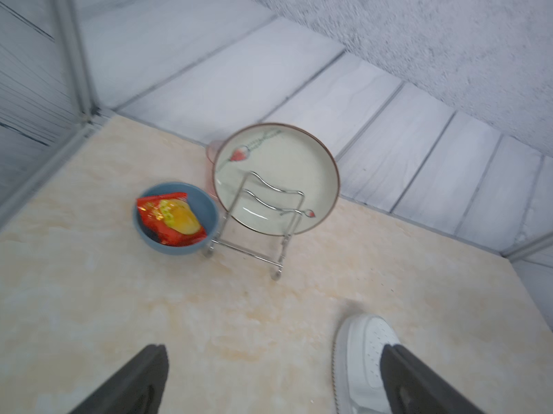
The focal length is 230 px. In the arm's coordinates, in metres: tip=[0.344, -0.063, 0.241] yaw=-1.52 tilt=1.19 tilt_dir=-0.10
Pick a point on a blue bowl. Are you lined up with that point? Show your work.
Blue bowl: pixel (175, 249)
Going straight down, the gripper lands at: (194, 398)
Gap right in the image ≈ -0.058 m
Gap up in the image ≈ 0.146 m
Image right, in the arm's axes = (cos(yaw), sin(yaw)) = (cos(-1.52), sin(-1.52)) = (0.051, -0.999)
Image up, in the arm's axes = (-sin(yaw), cos(yaw)) = (0.999, 0.051)
Move = gap right × image right + gap up × image up = -0.058 × (0.051, -0.999) + 0.146 × (0.999, 0.051) = (0.143, 0.065) m
New position = tip + move = (0.344, -0.063) + (0.143, 0.065) = (0.487, 0.002) m
Length of the move = √(0.143² + 0.065²) = 0.157 m
Lined up (within 0.02 m)? 0.157 ≥ 0.02, so no
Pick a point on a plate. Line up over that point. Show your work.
Plate: pixel (275, 168)
Going straight down, the gripper lands at: (194, 398)
Gap right in the image ≈ 0.040 m
Gap up in the image ≈ 0.212 m
Image right, in the arm's axes = (cos(yaw), sin(yaw)) = (cos(-1.52), sin(-1.52)) = (0.051, -0.999)
Image up, in the arm's axes = (-sin(yaw), cos(yaw)) = (0.999, 0.051)
Move = gap right × image right + gap up × image up = 0.040 × (0.051, -0.999) + 0.212 × (0.999, 0.051) = (0.214, -0.029) m
New position = tip + move = (0.344, -0.063) + (0.214, -0.029) = (0.558, -0.092) m
Length of the move = √(0.214² + (-0.029)²) = 0.216 m
Lined up before moving (within 0.02 m)? 0.216 ≥ 0.02, so no
